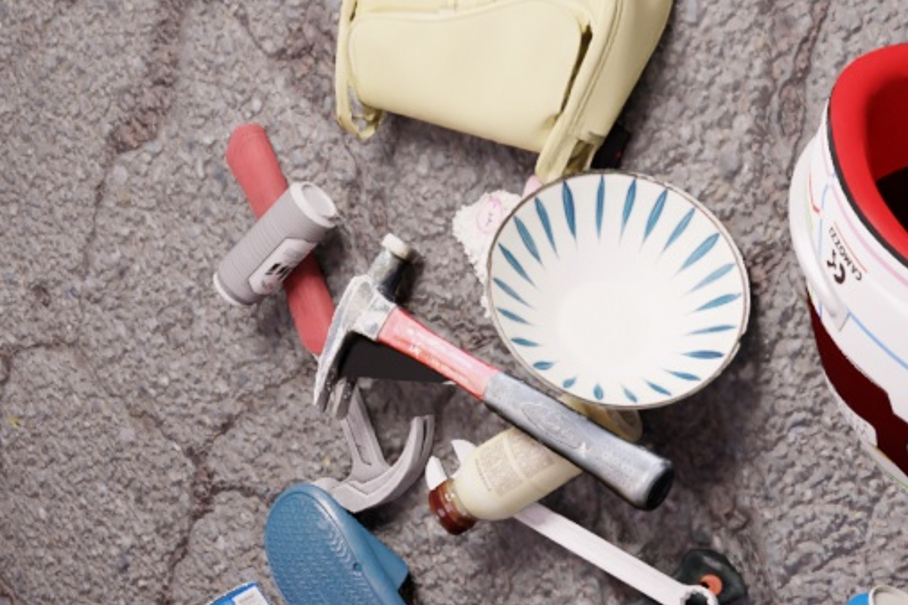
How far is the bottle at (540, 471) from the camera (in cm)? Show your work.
Edges: (445, 530), (633, 411)
Real size ≈ 15.9 cm
Size in the image = √((633 - 445)² + (530 - 411)²) = 222 px
Focal length ≈ 1650 px
Depth = focal length · real size / size in the image = 1650 · 15.9 / 222 = 118.2 cm
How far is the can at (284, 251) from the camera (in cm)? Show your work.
Edges: (326, 193), (226, 300)
Real size ≈ 11.2 cm
Size in the image = √((326 - 226)² + (300 - 193)²) = 146 px
Depth = focal length · real size / size in the image = 1650 · 11.2 / 146 = 126.6 cm
